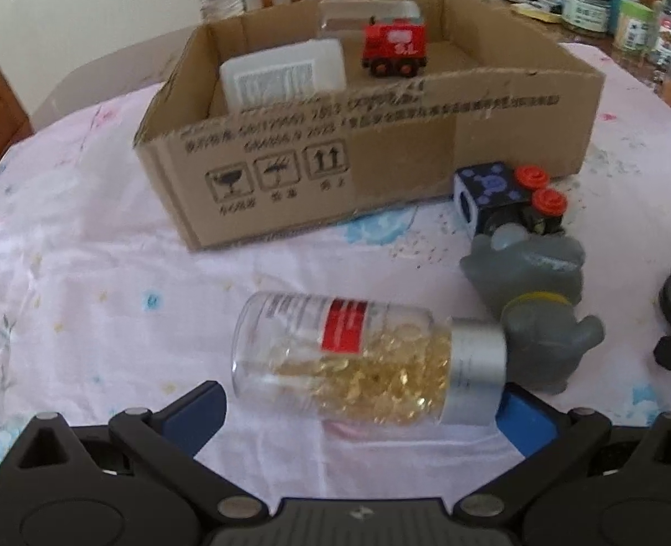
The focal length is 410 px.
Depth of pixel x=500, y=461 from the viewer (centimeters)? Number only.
13.8
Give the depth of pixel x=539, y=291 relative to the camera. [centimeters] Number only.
14.7
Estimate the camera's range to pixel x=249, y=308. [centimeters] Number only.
14.3
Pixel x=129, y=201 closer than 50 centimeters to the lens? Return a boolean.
True
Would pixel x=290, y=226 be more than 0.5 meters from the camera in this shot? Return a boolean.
False
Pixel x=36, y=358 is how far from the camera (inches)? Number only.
7.4
